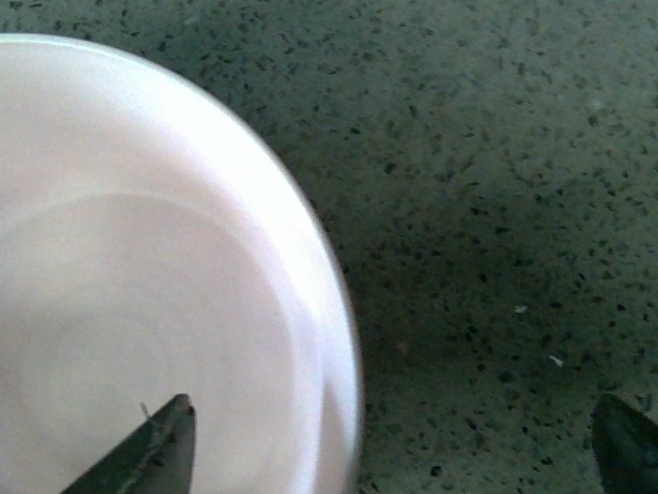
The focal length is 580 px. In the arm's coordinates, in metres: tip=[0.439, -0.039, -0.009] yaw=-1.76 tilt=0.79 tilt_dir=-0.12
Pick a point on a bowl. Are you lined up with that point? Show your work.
Bowl: pixel (101, 250)
Going straight down, the gripper lands at: (390, 416)
Error right in the image: about -0.064 m
Error up in the image: about 0.035 m
Image right, in the arm's axes = (cos(yaw), sin(yaw)) = (cos(-1.76), sin(-1.76)) = (-0.188, -0.982)
Image up, in the arm's axes = (-sin(yaw), cos(yaw)) = (0.982, -0.188)
Move = error right * image right + error up * image up = -0.064 * (-0.188, -0.982) + 0.035 * (0.982, -0.188) = (0.046, 0.056) m
Goal = tip + move = (0.439, -0.039) + (0.046, 0.056) = (0.485, 0.017) m
Distance to move = sqrt(0.046^2 + 0.056^2) = 0.072 m
Lined up (within 0.02 m)? 0.072 >= 0.02, so no
